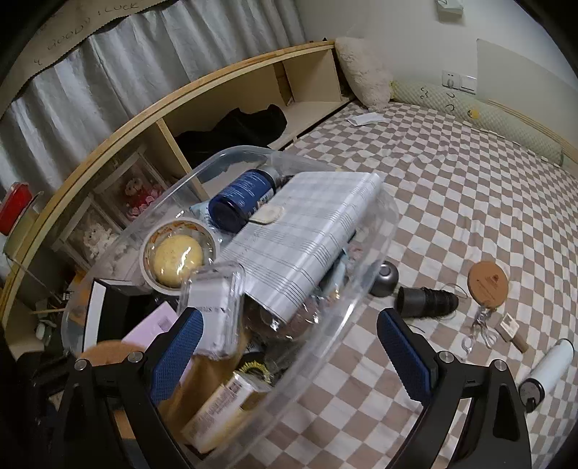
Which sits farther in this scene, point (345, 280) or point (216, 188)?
point (216, 188)

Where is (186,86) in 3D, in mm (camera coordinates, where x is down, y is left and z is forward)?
(-338, 217, 335)

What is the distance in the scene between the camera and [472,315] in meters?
0.267

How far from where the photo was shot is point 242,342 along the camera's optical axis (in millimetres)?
186

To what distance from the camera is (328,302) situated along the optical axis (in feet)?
0.537

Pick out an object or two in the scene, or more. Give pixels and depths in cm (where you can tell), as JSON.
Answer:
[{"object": "plaid notebook", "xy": [307, 231], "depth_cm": 17.0}, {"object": "clear Nail Studio box", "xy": [213, 307]}, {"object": "clear plastic bin", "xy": [365, 289]}, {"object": "sealed bowl", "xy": [177, 254], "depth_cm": 21.2}, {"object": "black cylinder", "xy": [426, 301], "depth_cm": 28.2}, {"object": "blue jar", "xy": [242, 197], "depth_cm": 22.0}]

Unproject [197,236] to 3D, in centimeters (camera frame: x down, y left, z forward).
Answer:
(-1.3, 10.2, 23.0)

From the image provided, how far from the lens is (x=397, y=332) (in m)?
0.085

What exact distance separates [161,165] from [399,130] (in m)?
0.726

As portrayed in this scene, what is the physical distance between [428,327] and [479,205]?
337 mm

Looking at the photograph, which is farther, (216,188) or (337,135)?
(337,135)

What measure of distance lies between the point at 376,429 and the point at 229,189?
358mm

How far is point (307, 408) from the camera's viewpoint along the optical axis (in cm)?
25.4

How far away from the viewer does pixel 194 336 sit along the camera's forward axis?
97 mm

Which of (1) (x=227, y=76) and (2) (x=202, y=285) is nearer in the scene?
(2) (x=202, y=285)

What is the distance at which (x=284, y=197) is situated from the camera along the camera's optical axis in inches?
8.85

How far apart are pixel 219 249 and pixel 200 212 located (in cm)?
6.9

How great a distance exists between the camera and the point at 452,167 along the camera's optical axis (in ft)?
1.547
